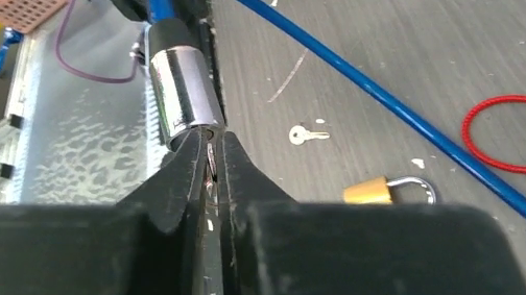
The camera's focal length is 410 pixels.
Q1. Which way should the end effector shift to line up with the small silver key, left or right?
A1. right

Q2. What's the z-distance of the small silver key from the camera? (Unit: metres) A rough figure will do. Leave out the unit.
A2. 0.44

